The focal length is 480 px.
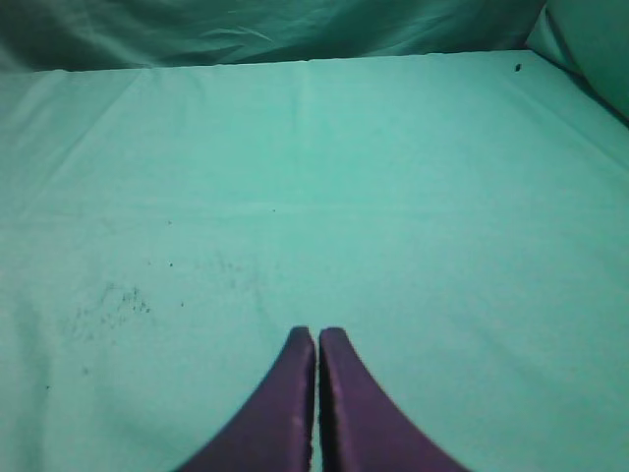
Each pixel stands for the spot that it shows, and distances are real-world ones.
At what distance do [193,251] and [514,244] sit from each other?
9.36 inches

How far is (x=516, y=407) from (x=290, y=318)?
0.14m

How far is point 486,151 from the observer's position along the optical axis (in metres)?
0.46

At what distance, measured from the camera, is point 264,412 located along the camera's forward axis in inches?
3.08

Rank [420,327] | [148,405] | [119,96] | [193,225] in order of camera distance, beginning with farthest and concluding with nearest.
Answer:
[119,96] > [193,225] > [420,327] > [148,405]

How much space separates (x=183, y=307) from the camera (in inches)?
12.65

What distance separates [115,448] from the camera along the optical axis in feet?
0.81

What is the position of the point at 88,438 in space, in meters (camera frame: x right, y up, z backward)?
(-0.118, -0.113, -0.251)

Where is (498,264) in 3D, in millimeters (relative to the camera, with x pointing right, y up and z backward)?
(126, -31, -335)

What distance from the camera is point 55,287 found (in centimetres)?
34.4

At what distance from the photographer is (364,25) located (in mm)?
686

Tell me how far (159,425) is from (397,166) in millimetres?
292

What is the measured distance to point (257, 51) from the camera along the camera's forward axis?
2.362 ft

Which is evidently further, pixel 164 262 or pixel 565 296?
pixel 164 262

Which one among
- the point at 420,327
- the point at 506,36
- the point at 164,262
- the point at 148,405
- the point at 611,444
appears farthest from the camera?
the point at 506,36

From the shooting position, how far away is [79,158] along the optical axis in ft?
1.63

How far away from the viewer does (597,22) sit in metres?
0.52

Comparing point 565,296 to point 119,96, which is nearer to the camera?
point 565,296

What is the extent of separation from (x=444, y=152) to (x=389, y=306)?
0.20m

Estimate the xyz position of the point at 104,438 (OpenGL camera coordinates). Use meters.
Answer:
(-0.109, -0.113, -0.251)

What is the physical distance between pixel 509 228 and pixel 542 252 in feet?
0.10

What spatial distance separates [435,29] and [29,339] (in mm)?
615

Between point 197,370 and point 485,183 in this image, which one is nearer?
point 197,370
